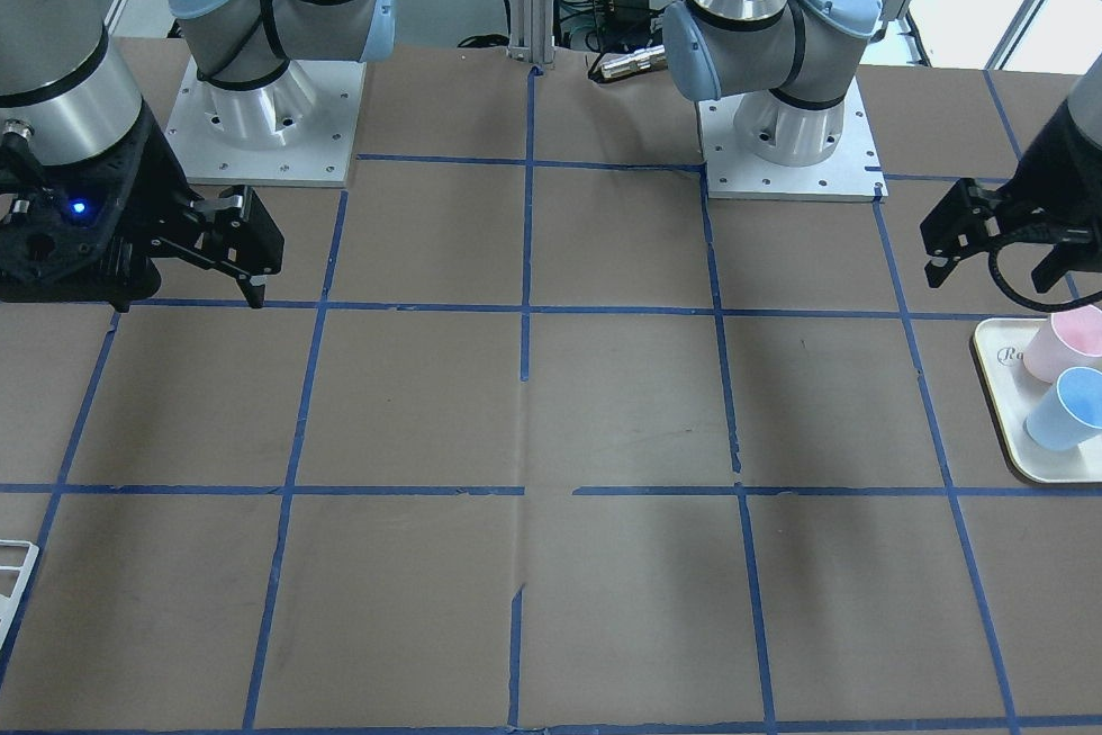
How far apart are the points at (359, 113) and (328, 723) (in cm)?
80.2
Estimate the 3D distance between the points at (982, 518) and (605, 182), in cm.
63.0
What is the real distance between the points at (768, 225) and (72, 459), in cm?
87.5
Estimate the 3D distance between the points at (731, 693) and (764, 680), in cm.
3.5
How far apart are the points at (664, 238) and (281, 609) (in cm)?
63.3
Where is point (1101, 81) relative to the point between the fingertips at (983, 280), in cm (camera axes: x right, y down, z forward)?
-2.4, -9.4, -18.3
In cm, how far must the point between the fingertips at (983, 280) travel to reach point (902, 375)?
32.2
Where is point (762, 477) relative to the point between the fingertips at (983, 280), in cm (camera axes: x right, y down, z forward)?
-12.8, 19.1, 22.9
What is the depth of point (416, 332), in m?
0.95
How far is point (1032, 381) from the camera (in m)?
0.94
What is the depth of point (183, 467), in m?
0.85
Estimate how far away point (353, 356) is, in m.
0.93
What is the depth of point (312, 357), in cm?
92.5
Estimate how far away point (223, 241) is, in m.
0.51
